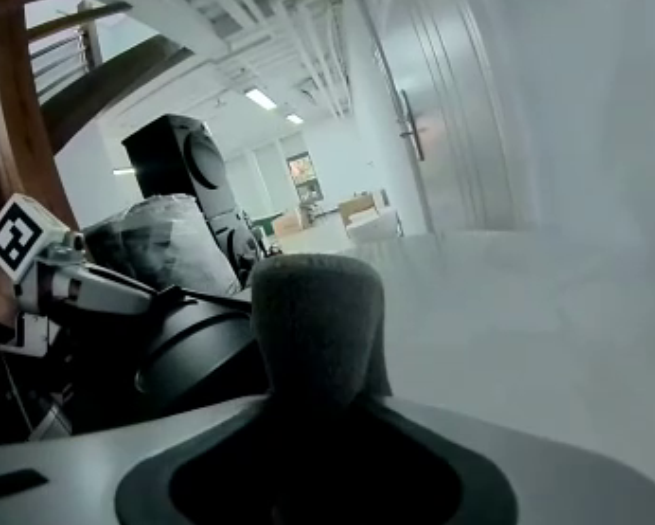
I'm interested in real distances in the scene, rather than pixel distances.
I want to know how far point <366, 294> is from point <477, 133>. From point <366, 294> to point <477, 133> it is 71.0 cm.
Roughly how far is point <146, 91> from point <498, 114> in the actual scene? Point <146, 91> and point <498, 114> sit about 355.7 cm from each other.
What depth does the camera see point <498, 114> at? Relative to the camera, point <498, 114> sits at a depth of 48.1 cm.
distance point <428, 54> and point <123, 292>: Point <428, 54> and point <123, 292> sit about 95.9 cm from each other.
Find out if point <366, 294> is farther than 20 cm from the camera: nope
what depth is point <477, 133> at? Seen from the camera, point <477, 133> lies at a depth of 61.7 cm.
